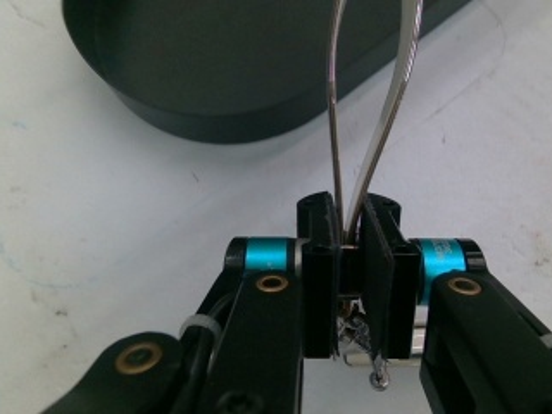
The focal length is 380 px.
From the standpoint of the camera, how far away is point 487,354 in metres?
0.047

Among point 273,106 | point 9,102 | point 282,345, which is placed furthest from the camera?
point 9,102

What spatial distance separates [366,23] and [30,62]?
0.601 ft

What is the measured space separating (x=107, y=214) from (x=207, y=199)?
0.048 m

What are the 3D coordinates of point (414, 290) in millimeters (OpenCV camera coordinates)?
(28, 17, 74)

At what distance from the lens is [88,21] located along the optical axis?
0.196 meters

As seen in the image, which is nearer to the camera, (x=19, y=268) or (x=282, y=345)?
(x=282, y=345)

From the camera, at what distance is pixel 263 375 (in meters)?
0.048

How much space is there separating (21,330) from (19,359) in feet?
0.039

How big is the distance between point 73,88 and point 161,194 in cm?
7.7

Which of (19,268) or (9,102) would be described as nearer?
(19,268)

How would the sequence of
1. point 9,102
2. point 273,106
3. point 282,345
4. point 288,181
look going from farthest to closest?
point 9,102, point 288,181, point 273,106, point 282,345

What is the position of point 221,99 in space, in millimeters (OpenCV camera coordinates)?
(-27, -56, 196)

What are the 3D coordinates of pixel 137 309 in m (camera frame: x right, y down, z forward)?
(-0.061, 0.046, 0.172)

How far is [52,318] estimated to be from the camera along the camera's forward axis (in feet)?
0.568

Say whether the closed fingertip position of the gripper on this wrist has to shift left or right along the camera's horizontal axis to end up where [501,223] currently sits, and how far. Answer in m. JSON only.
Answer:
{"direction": "right", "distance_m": 0.089}

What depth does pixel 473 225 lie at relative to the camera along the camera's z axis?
0.566 ft

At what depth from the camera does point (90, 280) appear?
177 millimetres

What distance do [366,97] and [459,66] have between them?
0.184 feet

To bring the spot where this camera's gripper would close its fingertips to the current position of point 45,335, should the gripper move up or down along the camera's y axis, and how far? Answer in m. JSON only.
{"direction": "down", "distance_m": 0.048}

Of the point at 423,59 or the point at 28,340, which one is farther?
the point at 423,59

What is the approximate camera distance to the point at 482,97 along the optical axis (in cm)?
19.1

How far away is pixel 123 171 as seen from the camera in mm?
190

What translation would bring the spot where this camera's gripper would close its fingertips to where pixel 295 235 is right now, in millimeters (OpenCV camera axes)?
(-10, 6, 64)

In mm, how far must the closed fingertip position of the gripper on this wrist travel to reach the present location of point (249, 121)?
80

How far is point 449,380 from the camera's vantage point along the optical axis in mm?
65

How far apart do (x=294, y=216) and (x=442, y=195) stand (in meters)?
0.074
